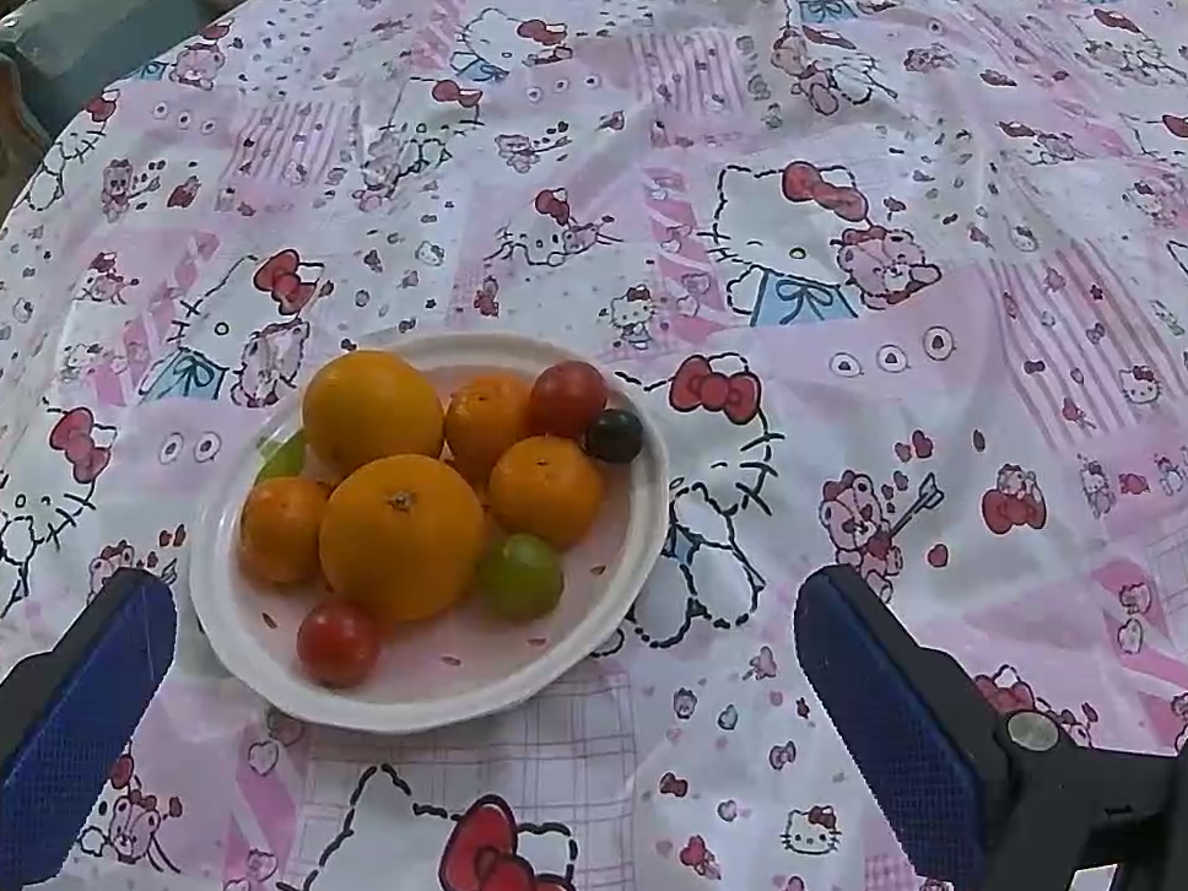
Of the two objects, the large orange near (401, 547) and the green tomato near (517, 574), the one with the shorter real length is the green tomato.
Carrying the cartoon-print cover near (981, 281) to the plate near (449, 669) means a horizontal move to the left in the frame.
For the cartoon-print cover near (981, 281) versus the plate near (449, 669) in the camera frame, the vertical direction is up.
